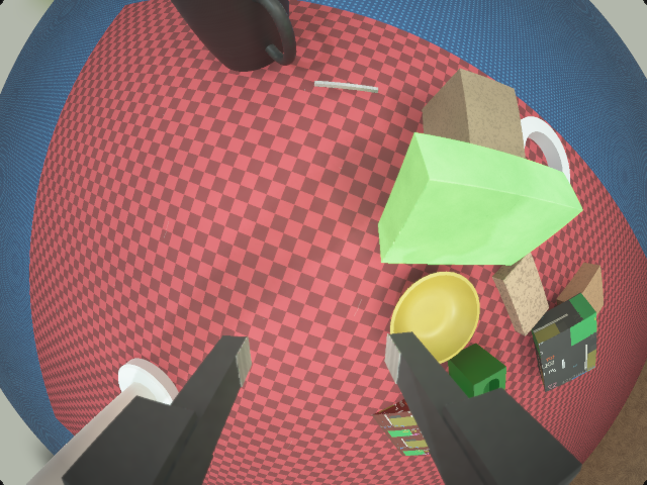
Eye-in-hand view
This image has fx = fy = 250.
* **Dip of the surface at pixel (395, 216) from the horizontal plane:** 90 degrees
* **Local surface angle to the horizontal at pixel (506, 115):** 0 degrees
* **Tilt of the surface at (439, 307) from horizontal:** 0 degrees
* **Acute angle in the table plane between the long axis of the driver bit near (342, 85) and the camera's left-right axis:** 5 degrees
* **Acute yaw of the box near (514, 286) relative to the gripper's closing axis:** 54 degrees
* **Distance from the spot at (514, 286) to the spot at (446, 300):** 78 mm
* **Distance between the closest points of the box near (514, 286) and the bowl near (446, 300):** 38 mm
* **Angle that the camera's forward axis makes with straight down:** 4 degrees
